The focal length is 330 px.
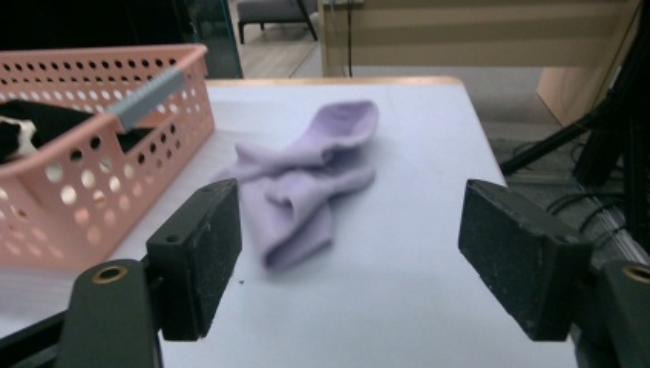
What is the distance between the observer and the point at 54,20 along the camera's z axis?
3.939 ft

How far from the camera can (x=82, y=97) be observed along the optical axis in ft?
1.174

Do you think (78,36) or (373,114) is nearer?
(373,114)

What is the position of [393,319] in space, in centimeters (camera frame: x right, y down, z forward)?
(3.6, 7.2, 17.5)

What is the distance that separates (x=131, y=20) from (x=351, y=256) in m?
1.419

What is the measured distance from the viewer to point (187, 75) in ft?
0.932

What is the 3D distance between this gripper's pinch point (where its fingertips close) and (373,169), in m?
0.165

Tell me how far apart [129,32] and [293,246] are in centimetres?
139.7

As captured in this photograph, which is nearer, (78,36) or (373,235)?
(373,235)

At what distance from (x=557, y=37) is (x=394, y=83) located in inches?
48.07

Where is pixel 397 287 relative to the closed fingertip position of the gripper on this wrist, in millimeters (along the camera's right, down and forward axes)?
(33, 53, 78)

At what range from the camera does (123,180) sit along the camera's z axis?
224 mm

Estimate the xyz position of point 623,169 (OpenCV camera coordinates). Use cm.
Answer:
(94.8, -4.5, 104.9)

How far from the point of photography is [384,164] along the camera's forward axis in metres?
0.286

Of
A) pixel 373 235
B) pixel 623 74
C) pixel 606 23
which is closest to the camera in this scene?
pixel 373 235

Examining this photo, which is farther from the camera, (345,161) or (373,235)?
(345,161)

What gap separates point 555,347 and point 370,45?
1.426 metres

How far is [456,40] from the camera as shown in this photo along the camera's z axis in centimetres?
134.3

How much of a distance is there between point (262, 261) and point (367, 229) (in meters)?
0.072

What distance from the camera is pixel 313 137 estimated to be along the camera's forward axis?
0.321 m

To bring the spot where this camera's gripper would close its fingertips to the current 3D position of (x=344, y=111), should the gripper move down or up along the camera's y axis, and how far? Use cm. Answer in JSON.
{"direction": "up", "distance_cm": 7.8}

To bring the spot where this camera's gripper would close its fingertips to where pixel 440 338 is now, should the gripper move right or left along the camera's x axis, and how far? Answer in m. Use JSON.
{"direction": "right", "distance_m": 0.049}

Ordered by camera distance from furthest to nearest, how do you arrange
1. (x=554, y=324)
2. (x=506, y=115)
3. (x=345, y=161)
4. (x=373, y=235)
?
(x=506, y=115) > (x=345, y=161) > (x=373, y=235) > (x=554, y=324)

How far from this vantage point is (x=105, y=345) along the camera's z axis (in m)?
0.048

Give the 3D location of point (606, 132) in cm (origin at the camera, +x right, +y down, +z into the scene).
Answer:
(91.0, -16.5, 106.8)

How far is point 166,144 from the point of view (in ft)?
0.884

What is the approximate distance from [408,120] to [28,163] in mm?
300
